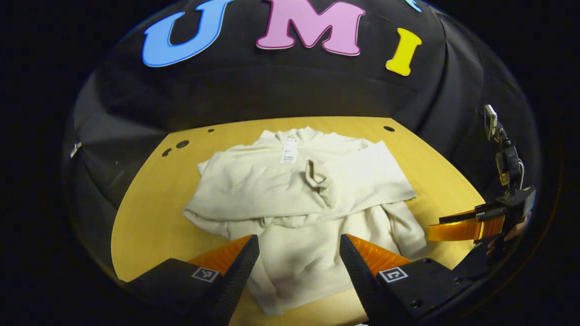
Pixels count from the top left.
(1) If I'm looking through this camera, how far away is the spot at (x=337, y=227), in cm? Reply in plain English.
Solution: Somewhere near 23.4 cm.
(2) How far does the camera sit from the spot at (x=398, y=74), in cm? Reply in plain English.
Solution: Roughly 47.4 cm.
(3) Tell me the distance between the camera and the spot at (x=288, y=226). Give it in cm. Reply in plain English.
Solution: I'd say 23.9 cm.
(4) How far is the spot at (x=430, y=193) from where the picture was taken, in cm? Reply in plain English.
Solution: About 27.9 cm from the camera.
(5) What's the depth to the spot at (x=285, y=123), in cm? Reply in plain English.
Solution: Depth: 58.8 cm.
